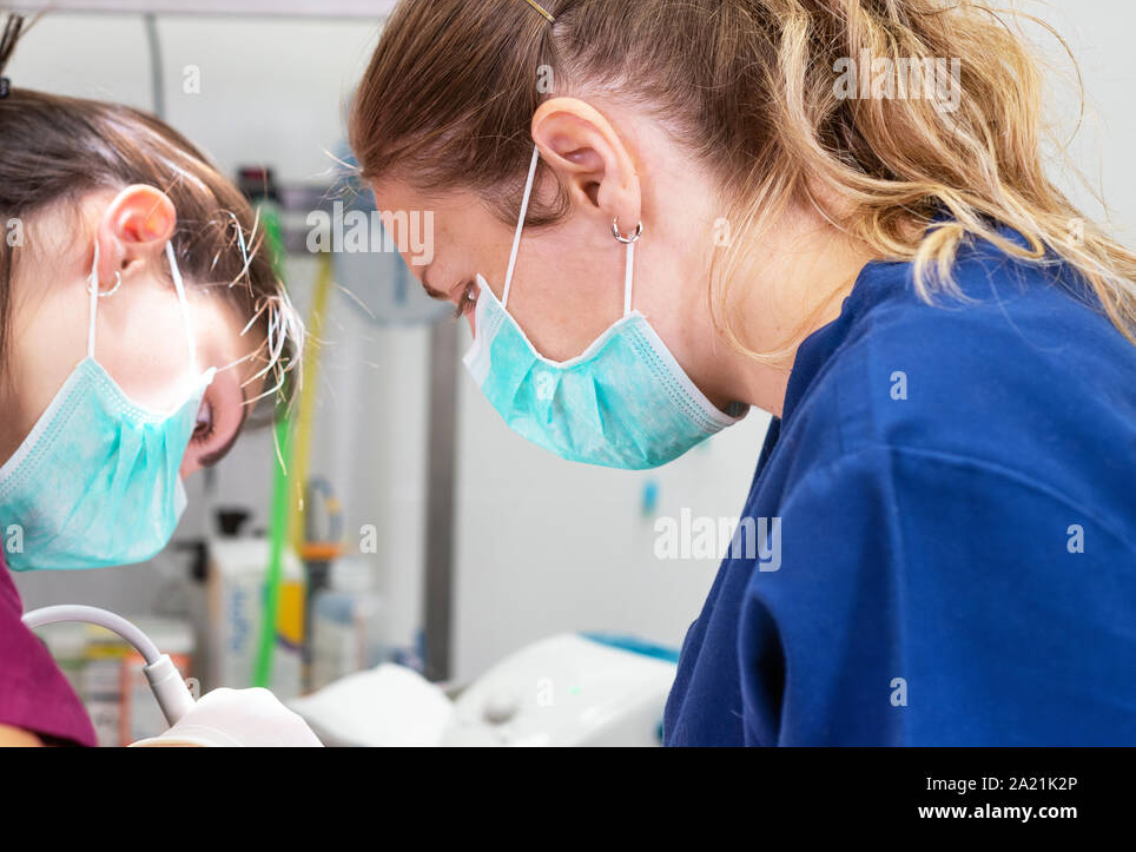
For my lab report, what is the width of the handpiece cord?
~0.9 cm
Tell me the distance between the camera and the handpiece cord.
~93.2 cm
For my lab report, what is the width of the surgical mask ear loop at pixel (x=521, y=225)?
~0.4 cm
I want to know how far the surgical mask ear loop at pixel (x=521, y=225) is from the green surgical mask at pixel (x=594, y=383).
~8.9 cm
Estimate how far from the lens the surgical mask ear loop at pixel (x=521, y=225) is.
~92.2 cm
